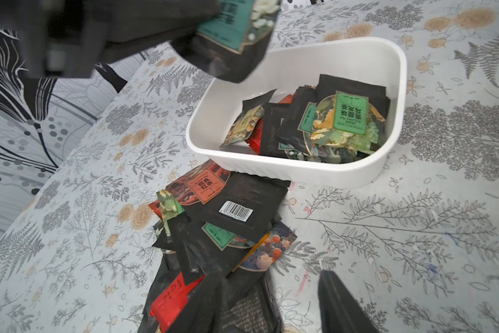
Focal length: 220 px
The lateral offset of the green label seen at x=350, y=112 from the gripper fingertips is 9 cm to the right.
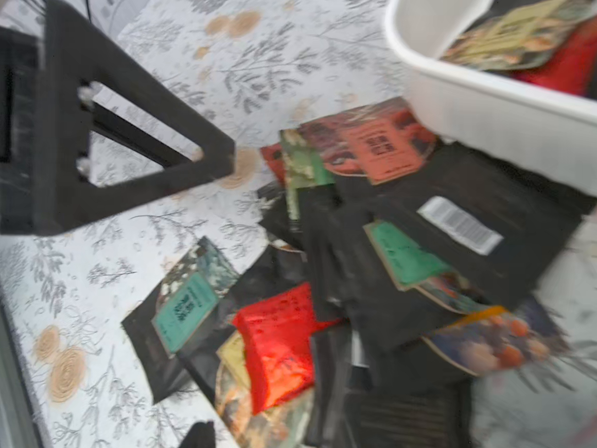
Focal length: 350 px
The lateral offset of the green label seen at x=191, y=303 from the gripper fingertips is 6 cm to the left.
